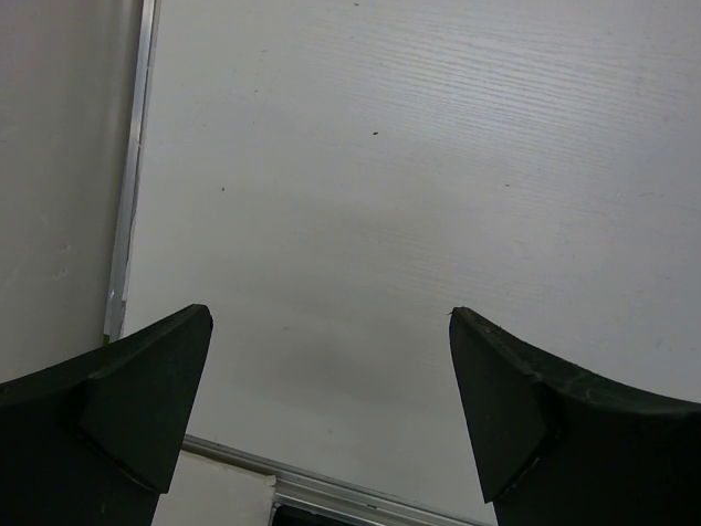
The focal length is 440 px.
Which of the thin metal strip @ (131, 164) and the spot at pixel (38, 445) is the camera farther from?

The thin metal strip @ (131, 164)

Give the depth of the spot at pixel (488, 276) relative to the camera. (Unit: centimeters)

34.9 cm

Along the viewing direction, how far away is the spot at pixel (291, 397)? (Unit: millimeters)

394 mm

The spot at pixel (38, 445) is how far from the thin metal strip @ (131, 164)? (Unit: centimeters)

36.3 cm

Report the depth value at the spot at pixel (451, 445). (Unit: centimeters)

38.0 cm

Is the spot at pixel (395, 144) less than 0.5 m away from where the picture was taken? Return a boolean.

True

